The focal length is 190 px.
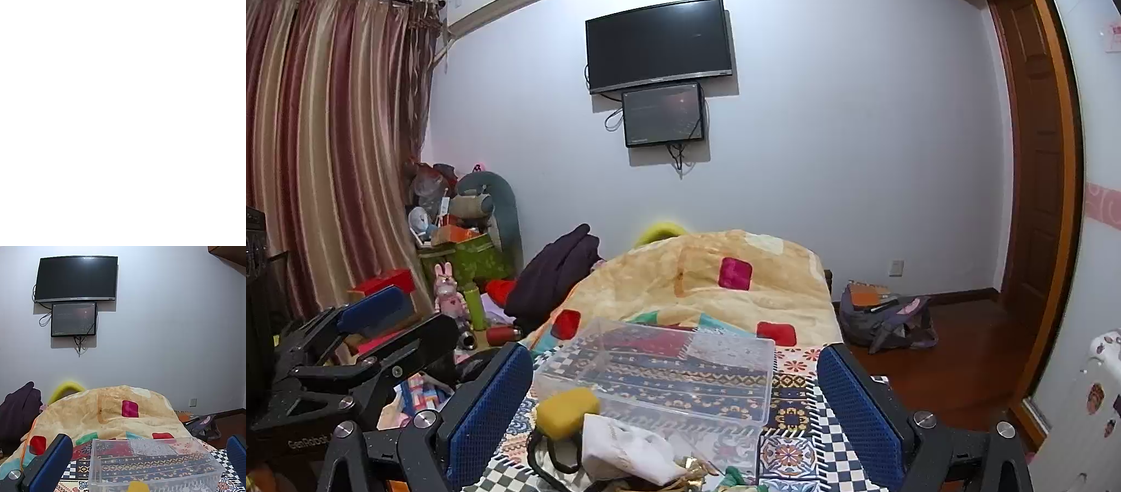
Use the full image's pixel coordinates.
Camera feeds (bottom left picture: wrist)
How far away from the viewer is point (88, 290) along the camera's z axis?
1.485m

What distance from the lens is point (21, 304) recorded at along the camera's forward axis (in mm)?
1455

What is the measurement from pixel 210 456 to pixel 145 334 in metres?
1.472

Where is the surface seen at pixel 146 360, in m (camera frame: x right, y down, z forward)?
(0.223, -0.077, 1.750)

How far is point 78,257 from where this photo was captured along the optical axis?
142.1cm

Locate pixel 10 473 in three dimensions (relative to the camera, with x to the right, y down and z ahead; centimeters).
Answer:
(-5.6, 4.7, 6.6)

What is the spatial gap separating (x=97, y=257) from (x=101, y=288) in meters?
0.319

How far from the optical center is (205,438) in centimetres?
147.7

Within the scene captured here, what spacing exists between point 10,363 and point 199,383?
6.388 feet

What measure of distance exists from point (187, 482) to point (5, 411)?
0.903 metres

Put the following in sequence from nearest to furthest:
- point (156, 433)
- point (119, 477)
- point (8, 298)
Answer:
1. point (119, 477)
2. point (156, 433)
3. point (8, 298)

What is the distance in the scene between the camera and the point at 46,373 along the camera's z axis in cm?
158.8

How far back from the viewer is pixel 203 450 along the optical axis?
1.195ft

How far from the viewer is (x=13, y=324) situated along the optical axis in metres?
1.465

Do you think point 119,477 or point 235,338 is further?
point 235,338

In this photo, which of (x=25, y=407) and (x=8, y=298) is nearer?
(x=25, y=407)

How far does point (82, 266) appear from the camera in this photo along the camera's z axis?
144.1cm
